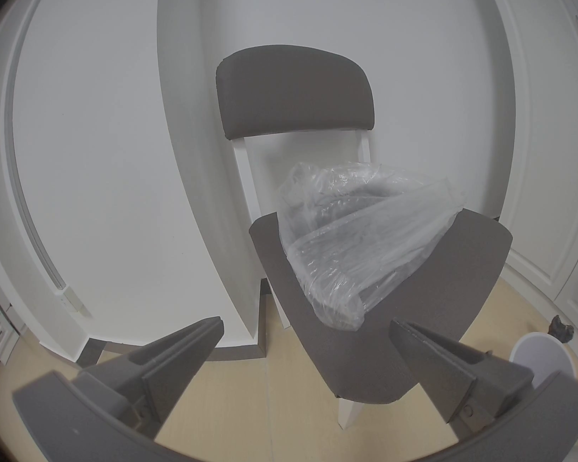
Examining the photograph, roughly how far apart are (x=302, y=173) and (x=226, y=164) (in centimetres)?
30.9

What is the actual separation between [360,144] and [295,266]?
446mm

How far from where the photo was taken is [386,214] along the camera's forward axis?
181 mm

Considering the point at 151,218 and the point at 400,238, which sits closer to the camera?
the point at 400,238

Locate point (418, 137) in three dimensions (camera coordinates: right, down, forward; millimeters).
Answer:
(472, -347, 532)

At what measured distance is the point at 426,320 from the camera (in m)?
0.117

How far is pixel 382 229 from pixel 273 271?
5.48 inches

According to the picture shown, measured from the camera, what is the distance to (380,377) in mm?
94

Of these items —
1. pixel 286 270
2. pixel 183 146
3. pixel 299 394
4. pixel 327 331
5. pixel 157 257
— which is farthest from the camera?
pixel 299 394

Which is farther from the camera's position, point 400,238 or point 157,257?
point 157,257

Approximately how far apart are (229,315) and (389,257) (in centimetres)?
41.9

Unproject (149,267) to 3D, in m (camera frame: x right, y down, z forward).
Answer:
(-0.303, 0.078, 0.342)

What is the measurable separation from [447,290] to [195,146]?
18.29 inches

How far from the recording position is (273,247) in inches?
10.80

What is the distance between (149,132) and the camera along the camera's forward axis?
9.18 inches

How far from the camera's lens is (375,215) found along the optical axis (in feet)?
0.586

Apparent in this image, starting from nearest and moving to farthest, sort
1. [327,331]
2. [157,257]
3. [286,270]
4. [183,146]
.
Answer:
[327,331] < [286,270] < [183,146] < [157,257]

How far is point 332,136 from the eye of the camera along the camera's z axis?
0.527 meters

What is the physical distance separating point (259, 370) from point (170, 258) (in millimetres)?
424

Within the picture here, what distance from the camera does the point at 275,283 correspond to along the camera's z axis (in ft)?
0.707

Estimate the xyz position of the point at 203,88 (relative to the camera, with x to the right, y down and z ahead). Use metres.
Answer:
(-0.232, -0.374, 0.388)

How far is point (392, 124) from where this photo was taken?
1.675 ft

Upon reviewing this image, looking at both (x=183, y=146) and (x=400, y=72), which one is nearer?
(x=183, y=146)
